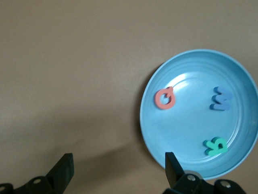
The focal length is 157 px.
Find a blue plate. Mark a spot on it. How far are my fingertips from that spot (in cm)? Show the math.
Where the fingertips would meet: at (119, 154), depth ~ 16.4 cm
Blue plate: at (194, 125), depth ~ 25.4 cm
Ahead = object depth - fingertip depth = 25.4 - 16.4 = 9.0 cm
Right of the fingertips ~ 11.6 cm
Down from the fingertips ~ -1.4 cm
Distance = sqrt(ahead**2 + right**2 + down**2) = sqrt(9.0**2 + 11.6**2 + (-1.4)**2) = 14.7 cm
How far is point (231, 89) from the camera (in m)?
0.26
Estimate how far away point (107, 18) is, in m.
0.24
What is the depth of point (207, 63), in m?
0.25
